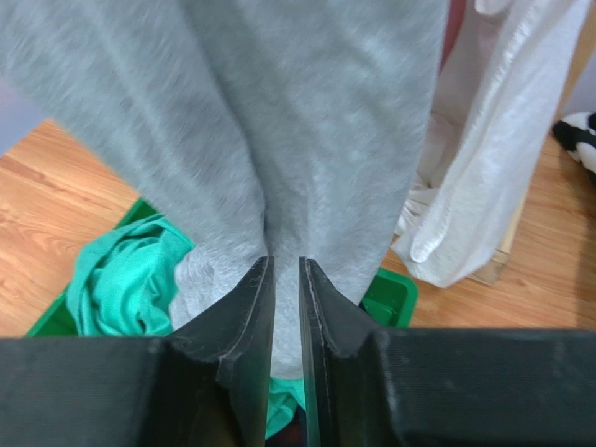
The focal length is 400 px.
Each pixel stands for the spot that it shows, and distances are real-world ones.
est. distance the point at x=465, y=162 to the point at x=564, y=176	37cm.
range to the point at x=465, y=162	31cm.
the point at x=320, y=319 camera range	9cm.
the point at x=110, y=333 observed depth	39cm.
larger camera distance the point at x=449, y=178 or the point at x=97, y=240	The point at x=97, y=240.
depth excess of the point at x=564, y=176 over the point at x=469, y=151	28cm.
